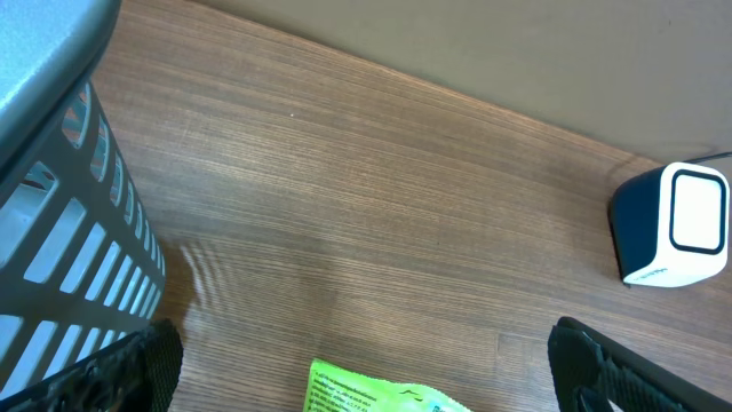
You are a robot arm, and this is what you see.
Which is further off, the point at x=170, y=389 or the point at x=137, y=330?
point at x=137, y=330

What is the Euclidean distance between the point at x=363, y=191 and the point at x=292, y=389 (millimeters)? Digits only.
193

Pick the nearer of the point at x=292, y=389 and the point at x=222, y=159.
point at x=292, y=389

So how far is the point at x=137, y=330 from the point at x=464, y=133 (millimeters)? Digits only.
377

Tell me the distance between the point at x=222, y=377 and the point at x=222, y=159. Report lengths in millimeters. Digits only.
196

Please determine whether the point at x=222, y=377 is closer to the camera than the point at x=464, y=133. (yes/no)
Yes

distance from camera to the point at x=363, y=191 (millimeters)? Digits only.
384

